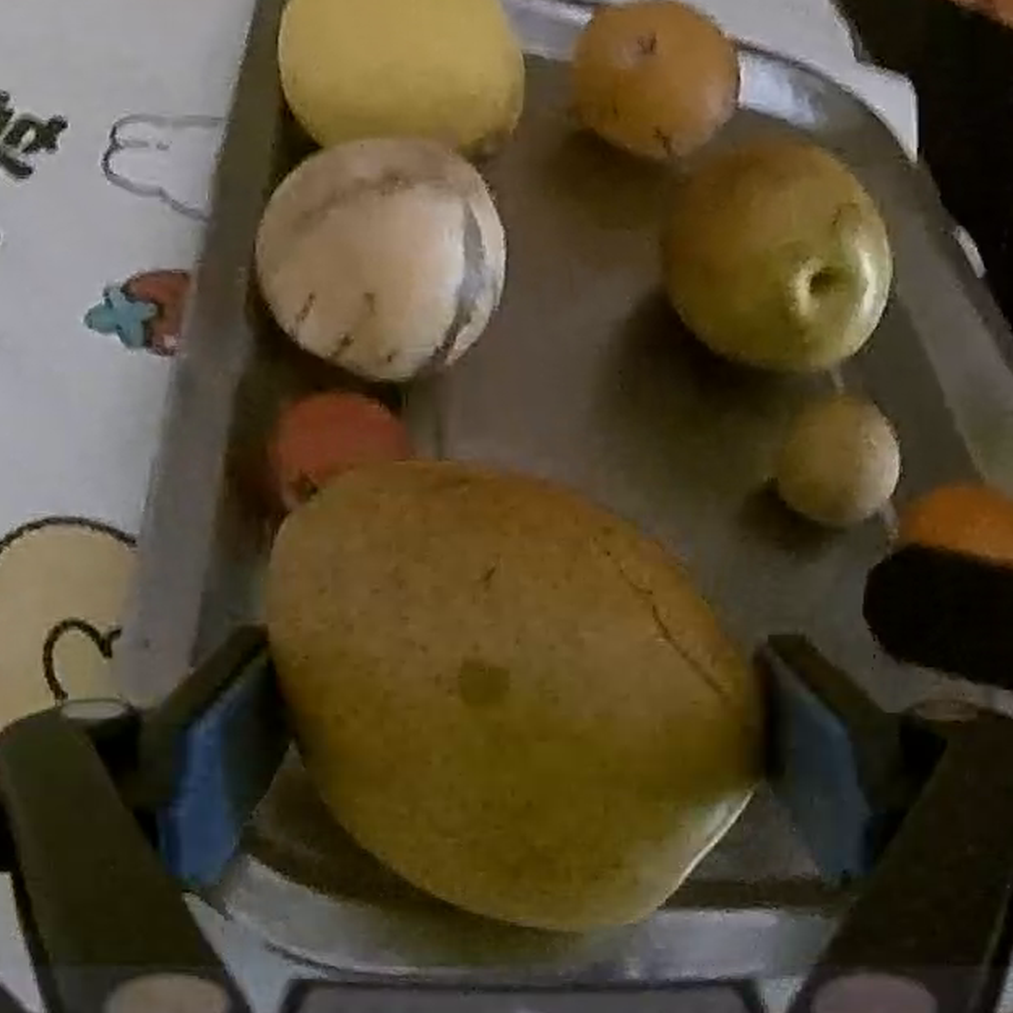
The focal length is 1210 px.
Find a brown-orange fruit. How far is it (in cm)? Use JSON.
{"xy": [653, 77], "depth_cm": 31.6}
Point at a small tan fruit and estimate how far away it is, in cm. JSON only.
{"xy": [836, 458], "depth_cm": 23.7}
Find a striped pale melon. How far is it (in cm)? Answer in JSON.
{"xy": [382, 255], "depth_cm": 21.3}
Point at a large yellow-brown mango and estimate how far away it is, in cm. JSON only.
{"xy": [512, 685], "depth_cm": 12.4}
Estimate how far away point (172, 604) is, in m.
0.171
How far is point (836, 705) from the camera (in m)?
0.117
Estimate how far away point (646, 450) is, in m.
0.251
